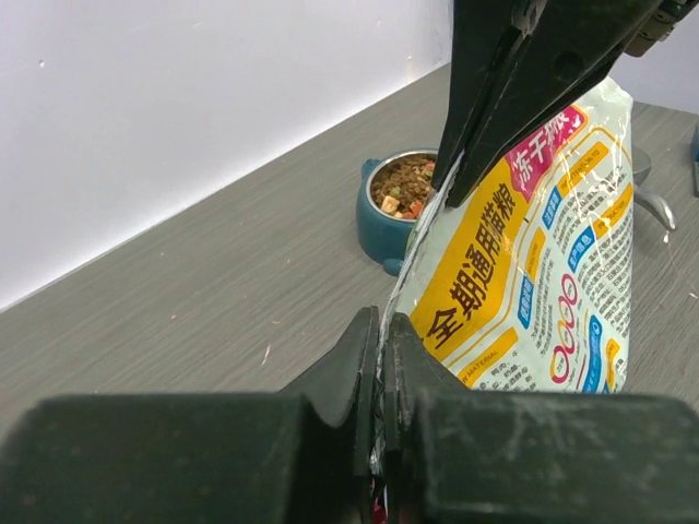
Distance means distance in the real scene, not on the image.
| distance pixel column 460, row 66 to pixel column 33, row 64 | 0.616 m |
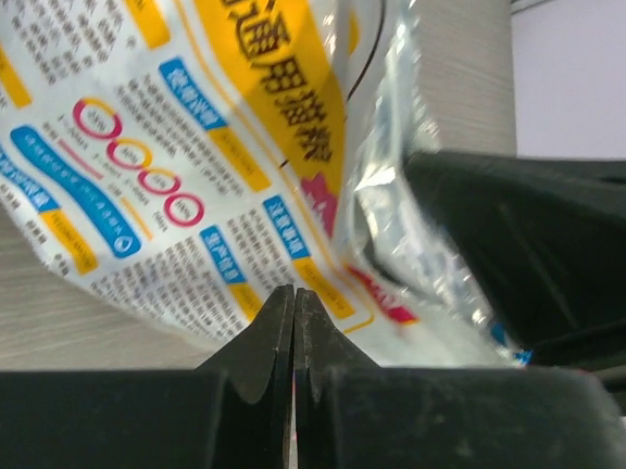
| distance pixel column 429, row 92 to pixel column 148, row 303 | 0.500 m |
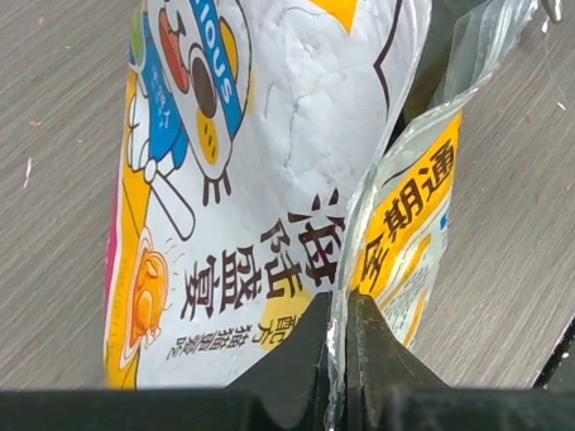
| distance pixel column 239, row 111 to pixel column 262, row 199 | 0.028 m |
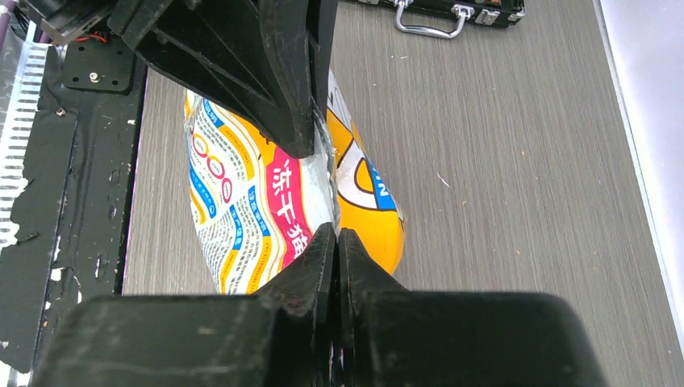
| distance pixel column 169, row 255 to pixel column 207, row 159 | 0.209 m |
